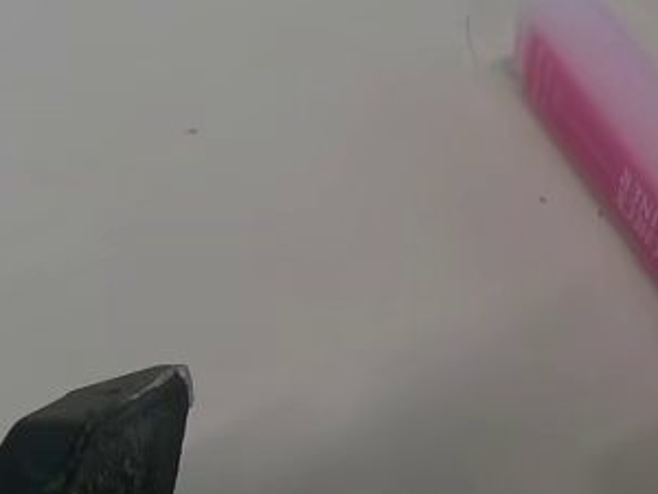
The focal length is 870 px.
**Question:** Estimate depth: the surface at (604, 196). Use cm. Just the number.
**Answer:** 15.4

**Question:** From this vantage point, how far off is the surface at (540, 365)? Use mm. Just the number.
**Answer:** 140

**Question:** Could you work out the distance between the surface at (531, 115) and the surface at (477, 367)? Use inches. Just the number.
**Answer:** 2.2

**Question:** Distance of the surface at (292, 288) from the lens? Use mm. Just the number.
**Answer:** 149

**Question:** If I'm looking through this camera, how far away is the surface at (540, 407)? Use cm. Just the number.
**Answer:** 13.5

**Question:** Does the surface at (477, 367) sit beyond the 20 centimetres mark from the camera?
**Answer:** no

